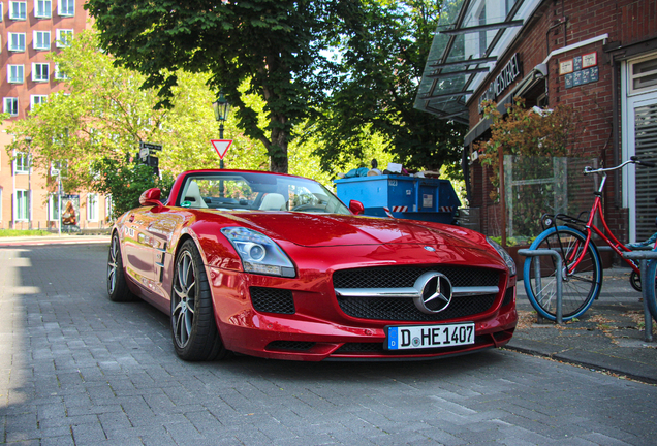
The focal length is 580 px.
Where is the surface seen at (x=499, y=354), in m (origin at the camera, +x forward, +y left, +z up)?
(3.95, -1.17, -0.90)

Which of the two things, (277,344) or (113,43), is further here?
(113,43)

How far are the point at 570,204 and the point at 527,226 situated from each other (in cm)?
57

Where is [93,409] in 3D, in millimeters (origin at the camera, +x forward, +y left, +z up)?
(2707, 1106, -878)

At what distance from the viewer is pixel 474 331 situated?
339 cm

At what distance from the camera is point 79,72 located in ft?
104

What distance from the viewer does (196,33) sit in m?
14.4

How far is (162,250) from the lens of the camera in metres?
4.38

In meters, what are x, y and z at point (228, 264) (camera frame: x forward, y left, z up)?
(3.30, 0.57, -0.24)

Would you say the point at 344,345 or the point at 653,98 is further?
the point at 653,98

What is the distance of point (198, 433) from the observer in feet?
7.93

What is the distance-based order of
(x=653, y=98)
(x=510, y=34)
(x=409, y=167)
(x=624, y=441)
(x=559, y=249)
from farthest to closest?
1. (x=409, y=167)
2. (x=510, y=34)
3. (x=653, y=98)
4. (x=559, y=249)
5. (x=624, y=441)

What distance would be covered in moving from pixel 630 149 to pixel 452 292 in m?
6.11

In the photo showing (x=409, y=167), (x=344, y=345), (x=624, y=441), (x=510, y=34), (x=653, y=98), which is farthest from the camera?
(x=409, y=167)

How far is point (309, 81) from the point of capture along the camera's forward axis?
1703 cm

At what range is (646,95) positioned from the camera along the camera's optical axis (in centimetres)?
788

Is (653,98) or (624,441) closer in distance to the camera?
(624,441)

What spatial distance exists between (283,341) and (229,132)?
29.7 m

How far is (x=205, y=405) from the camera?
2785 millimetres

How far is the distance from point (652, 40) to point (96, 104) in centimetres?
2915

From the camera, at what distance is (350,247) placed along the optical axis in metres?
3.32

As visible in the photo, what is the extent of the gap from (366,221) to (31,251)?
15.2 m

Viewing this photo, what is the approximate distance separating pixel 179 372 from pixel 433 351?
4.88ft
